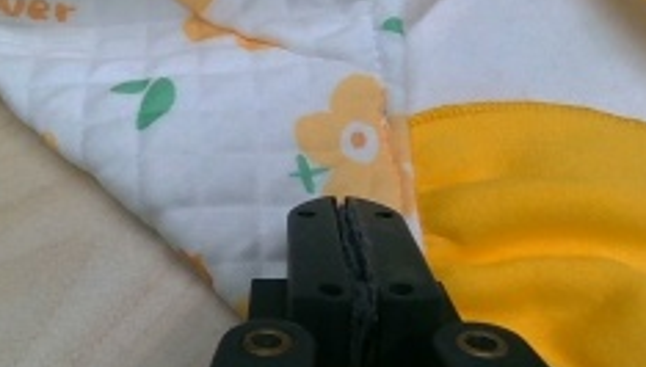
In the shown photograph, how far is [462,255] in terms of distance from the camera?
9.9cm

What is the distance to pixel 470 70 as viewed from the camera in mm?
143

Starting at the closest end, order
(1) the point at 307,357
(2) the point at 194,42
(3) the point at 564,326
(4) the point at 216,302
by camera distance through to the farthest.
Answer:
(1) the point at 307,357
(3) the point at 564,326
(4) the point at 216,302
(2) the point at 194,42

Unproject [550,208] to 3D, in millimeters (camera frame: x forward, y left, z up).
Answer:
(116, -43, -5)

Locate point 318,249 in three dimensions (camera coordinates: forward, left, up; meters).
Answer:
(0.086, 0.001, -0.010)

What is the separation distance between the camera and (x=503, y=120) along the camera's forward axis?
5.18 inches

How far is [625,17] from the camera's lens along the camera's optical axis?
0.502ft

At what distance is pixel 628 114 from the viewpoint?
141mm

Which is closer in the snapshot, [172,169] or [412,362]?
[412,362]

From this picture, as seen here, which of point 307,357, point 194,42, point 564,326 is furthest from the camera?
point 194,42

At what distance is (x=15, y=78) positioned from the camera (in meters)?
0.128

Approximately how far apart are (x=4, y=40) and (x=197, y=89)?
1.85 inches

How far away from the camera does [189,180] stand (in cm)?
11.7

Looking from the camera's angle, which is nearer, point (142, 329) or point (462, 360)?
point (462, 360)

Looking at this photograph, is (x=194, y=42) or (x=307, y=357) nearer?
(x=307, y=357)

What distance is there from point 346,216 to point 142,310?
0.044 meters

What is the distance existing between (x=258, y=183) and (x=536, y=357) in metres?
0.065

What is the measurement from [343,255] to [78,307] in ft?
0.182

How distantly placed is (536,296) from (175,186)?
0.223ft

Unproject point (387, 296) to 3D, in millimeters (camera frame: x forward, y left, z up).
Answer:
(76, -8, -14)

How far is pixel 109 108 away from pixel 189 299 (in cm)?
4.4

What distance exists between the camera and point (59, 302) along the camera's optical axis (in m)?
0.109

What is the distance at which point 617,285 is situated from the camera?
98mm
